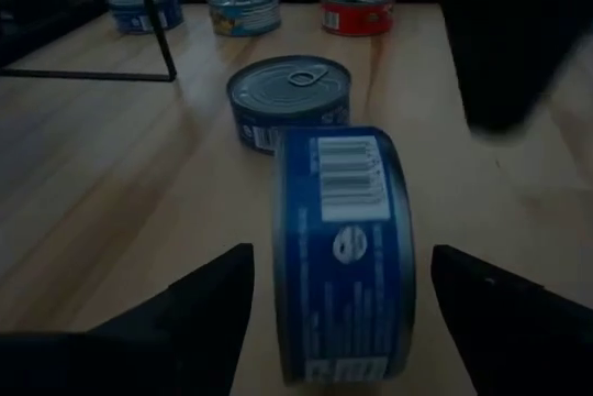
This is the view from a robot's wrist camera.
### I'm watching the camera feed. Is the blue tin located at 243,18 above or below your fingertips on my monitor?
The blue tin located at 243,18 appears above the fingertips in the photo.

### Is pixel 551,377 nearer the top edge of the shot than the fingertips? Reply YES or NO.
NO.

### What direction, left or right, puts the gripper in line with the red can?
Right.

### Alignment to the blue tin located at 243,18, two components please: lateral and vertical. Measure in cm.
You'd go 8.9 centimetres left and 11.0 centimetres up.

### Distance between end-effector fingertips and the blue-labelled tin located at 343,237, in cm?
It measures 2.9 centimetres.

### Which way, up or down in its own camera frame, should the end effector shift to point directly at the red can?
Up, as the camera sees it.

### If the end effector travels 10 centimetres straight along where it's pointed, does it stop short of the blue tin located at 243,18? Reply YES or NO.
YES

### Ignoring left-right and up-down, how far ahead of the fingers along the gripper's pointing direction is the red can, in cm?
31.2 centimetres from the fingertips.

